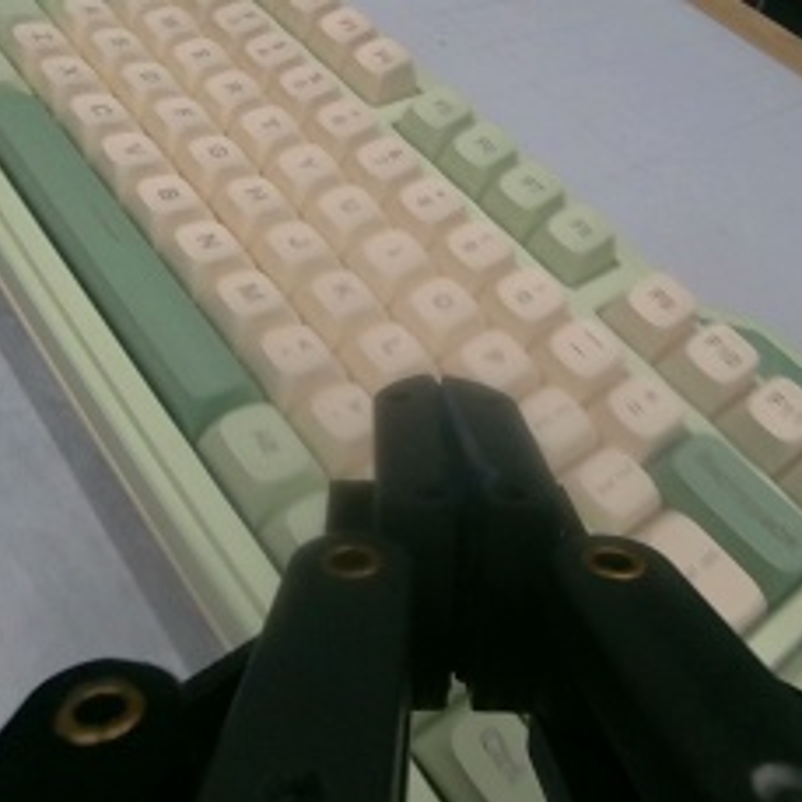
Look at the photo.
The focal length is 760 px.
If only the left half of the picture were kept, would the green space bar be cropped out?
No
With the camera turning leftward, would whatever is at the centre of the current view leave the shot later or earlier than the keyboard at <271, 236>?
Earlier
Suppose the picture is shown in a mirror. Does the green space bar then appear on the left?
No
